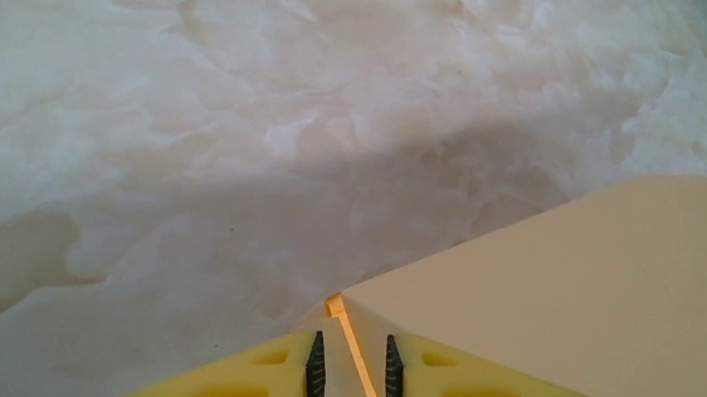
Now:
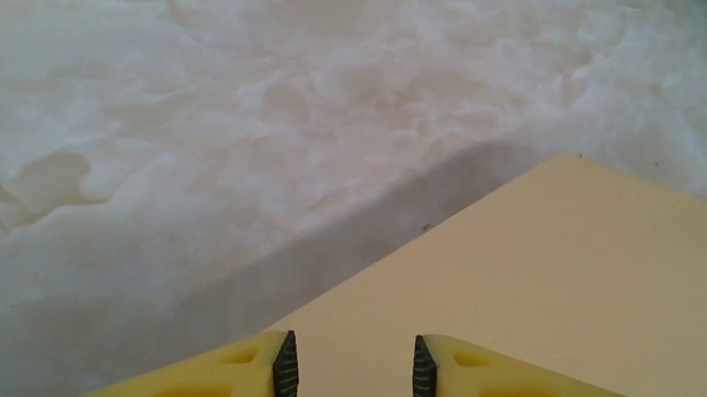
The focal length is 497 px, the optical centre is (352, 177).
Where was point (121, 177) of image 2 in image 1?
[120, 248]
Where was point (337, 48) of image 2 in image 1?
[380, 84]
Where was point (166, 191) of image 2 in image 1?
[178, 267]
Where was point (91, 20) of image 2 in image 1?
[82, 29]
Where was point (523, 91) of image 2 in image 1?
[574, 145]
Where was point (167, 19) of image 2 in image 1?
[180, 34]
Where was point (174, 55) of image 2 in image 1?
[188, 83]
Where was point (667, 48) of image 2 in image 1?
[706, 101]
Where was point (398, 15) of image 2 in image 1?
[445, 47]
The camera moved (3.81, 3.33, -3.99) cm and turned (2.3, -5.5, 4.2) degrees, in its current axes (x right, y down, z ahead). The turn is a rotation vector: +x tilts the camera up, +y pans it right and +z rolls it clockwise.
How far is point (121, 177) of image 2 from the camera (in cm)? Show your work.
Match in image 1: (120, 248)
Lens distortion: small
With the camera's turn undone = (120, 248) rotated by (-2.3, 5.5, -4.2) degrees = (181, 280)
Shift in y = 280 - 177 = 103 px
Pixels from centre = 280 - 177 = 103 px
Depth = (focal length * move down - pixels from centre * move ahead) / shift = (497 * 3.33 - 103 * (-3.99)) / 103 = (1655.01 - (-410.97)) / 103 = 2065.98 / 103 = 20.1 cm
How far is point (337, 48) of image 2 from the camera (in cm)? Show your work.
Match in image 1: (380, 84)
Lens distortion: small
With the camera's turn undone = (380, 84) rotated by (-2.3, 5.5, -4.2) degrees = (422, 100)
Shift in x = 422 - 337 = 85 px
Pixels from centre = 422 - 352 = 70 px
Depth = (focal length * move right - pixels from centre * move ahead) / shift = (497 * 3.81 - 70 * (-3.99)) / 85 = (1893.57 - (-279.3)) / 85 = 2172.87 / 85 = 25.6 cm
